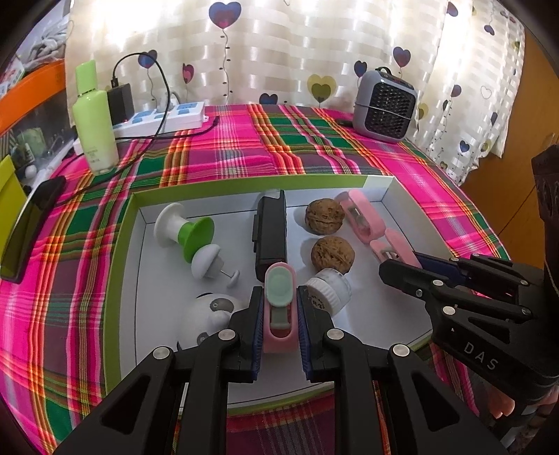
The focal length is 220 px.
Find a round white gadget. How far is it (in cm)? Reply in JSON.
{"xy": [328, 288], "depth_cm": 11.5}
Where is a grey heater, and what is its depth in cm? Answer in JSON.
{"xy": [385, 102], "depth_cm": 28.2}
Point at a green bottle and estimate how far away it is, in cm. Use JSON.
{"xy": [105, 158], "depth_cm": 19.1}
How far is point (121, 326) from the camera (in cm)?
9.0
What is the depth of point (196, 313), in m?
0.103
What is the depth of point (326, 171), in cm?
23.8
